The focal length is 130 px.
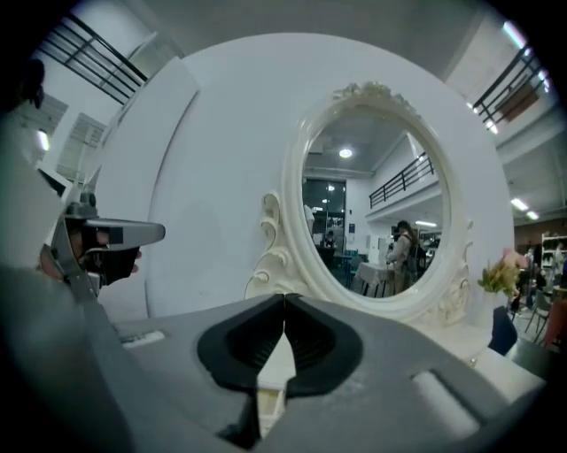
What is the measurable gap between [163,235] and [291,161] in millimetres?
287

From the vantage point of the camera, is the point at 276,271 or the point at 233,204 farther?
the point at 233,204

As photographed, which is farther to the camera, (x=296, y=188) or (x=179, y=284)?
(x=179, y=284)

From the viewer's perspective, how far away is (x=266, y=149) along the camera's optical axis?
0.369 metres

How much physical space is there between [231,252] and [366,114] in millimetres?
623

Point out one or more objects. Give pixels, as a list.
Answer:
- oval mirror [373, 211]

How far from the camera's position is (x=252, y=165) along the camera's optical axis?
1.217 feet

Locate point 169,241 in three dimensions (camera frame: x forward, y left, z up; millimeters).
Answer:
(400, 420, -57)

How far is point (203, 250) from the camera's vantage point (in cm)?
36.9

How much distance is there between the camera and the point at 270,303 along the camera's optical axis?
0.288 feet

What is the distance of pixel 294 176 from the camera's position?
290 mm

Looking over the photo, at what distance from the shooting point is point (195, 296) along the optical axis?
1.169 ft

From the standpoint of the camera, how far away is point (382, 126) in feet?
1.093

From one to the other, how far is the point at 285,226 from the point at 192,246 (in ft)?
1.043

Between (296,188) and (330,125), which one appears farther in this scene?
(330,125)

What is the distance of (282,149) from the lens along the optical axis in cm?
36.0

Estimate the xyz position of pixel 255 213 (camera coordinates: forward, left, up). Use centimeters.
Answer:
(35.2, 7.7, 3.2)

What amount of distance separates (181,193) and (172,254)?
0.733 feet
